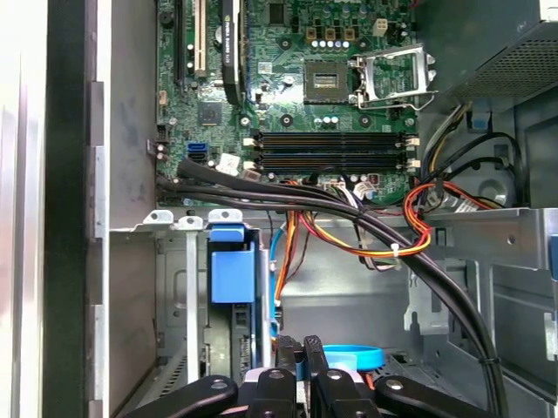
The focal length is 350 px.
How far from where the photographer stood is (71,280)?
156mm

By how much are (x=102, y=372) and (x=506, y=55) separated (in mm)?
306

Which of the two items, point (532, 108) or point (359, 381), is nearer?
point (359, 381)

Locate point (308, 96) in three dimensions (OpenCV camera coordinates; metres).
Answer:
(0.027, -0.110, 0.325)

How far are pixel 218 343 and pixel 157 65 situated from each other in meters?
0.264

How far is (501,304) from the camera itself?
0.751ft

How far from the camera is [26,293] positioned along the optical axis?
1.059ft

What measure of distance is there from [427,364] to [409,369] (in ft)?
0.085

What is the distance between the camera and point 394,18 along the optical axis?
333mm

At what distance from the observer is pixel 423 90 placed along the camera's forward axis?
1.009ft

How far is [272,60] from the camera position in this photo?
12.89 inches

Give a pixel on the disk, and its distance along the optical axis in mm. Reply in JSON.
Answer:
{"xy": [233, 262], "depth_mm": 177}

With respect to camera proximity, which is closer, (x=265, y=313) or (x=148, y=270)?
(x=265, y=313)

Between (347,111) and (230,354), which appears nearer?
(230,354)

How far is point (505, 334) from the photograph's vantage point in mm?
224

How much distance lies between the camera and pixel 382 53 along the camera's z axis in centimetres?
32.5

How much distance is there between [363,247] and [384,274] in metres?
0.084

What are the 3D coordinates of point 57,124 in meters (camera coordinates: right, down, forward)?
(-0.104, -0.042, 0.159)
